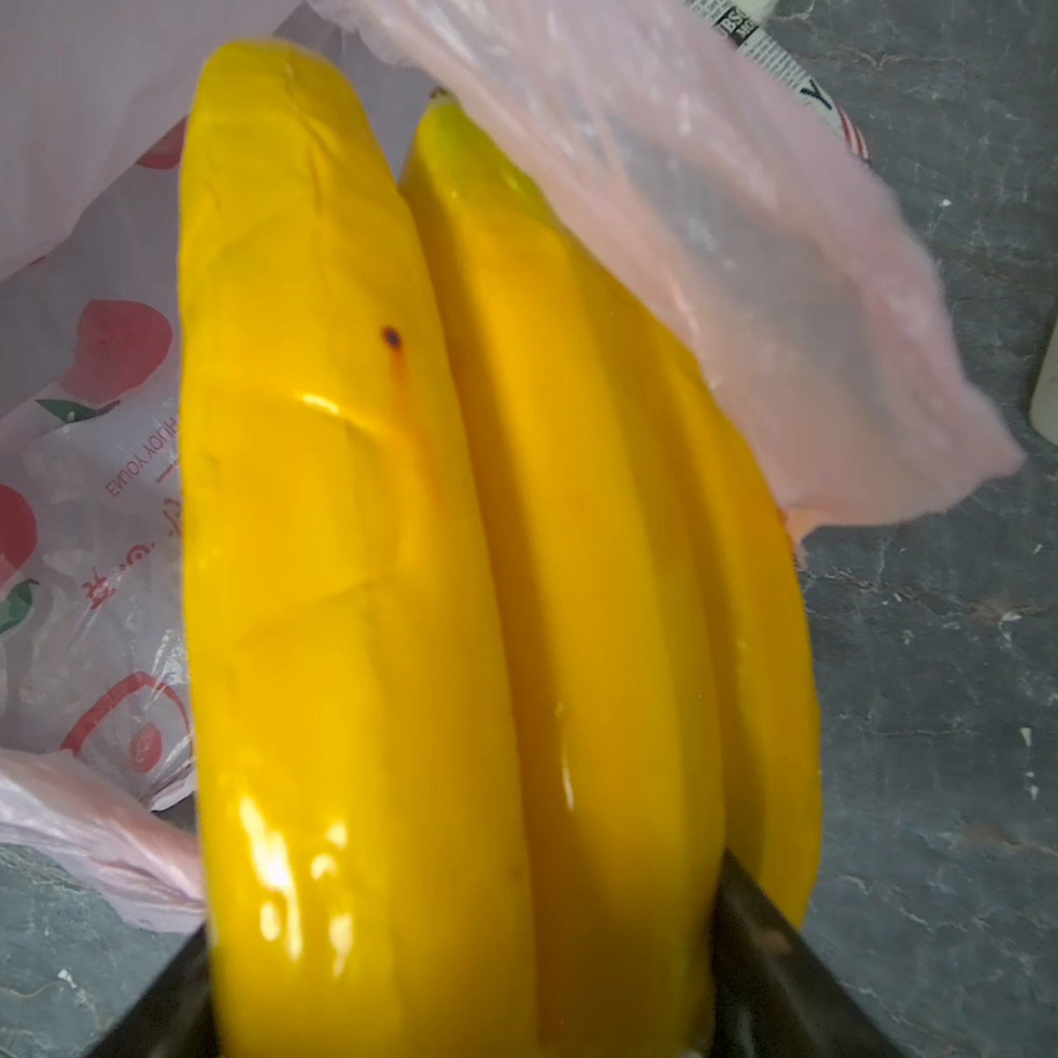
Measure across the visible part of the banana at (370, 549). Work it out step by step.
Actual size ≈ 3.2 cm
Endpoints: (184, 566), (485, 540)
Apparent size = √((485 − 184)² + (566 − 540)²) = 302 px
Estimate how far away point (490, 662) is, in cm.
6.3
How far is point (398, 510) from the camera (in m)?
0.062
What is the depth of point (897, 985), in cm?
26.8
